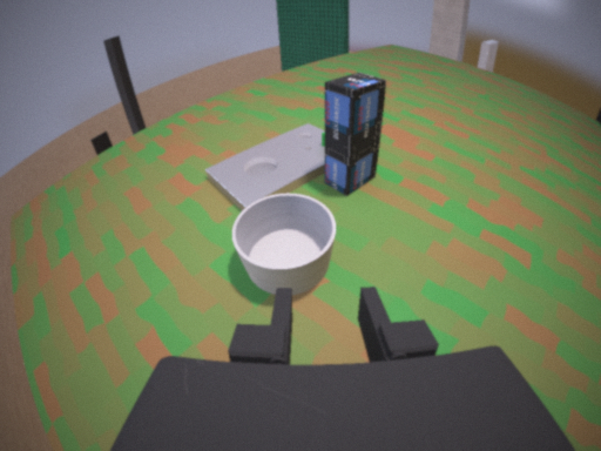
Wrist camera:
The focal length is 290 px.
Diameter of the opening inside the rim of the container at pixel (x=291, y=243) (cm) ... 7.0 cm
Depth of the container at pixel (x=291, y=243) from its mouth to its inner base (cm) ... 3.6 cm
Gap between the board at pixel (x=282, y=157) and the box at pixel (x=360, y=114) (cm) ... 1.2 cm
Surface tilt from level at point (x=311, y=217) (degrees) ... 85°
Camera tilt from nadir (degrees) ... 45°
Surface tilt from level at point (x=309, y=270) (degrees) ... 85°
